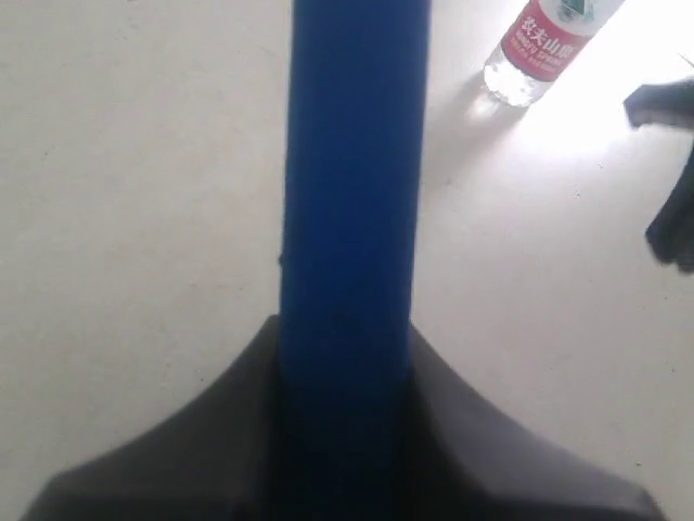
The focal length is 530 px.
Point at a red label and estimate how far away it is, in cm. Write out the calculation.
Pixel: (540, 48)
Endpoints: (514, 24), (569, 61)
Size in pixels = √((569 − 514)² + (61 − 24)²) = 66 px
True size ≈ 5.8 cm
Depth = focal length × true size / size in pixels = 530 × 5.8 / 66 = 46.6 cm
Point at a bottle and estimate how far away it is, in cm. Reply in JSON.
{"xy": [553, 29], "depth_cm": 44.7}
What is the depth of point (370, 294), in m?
0.09
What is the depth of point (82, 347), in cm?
27.6
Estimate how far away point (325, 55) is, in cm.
8.9
